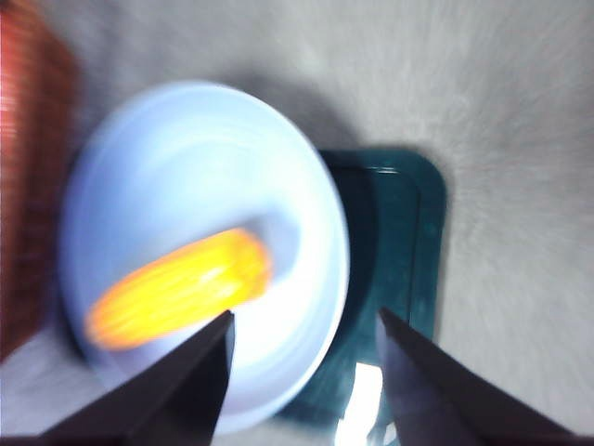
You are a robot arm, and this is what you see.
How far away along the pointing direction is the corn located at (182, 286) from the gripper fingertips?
Something like 9.7 cm.
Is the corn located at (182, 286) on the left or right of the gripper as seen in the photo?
Left!
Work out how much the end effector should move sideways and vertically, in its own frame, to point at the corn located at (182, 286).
It's 6.8 cm left and 4.4 cm down in the gripper's frame.
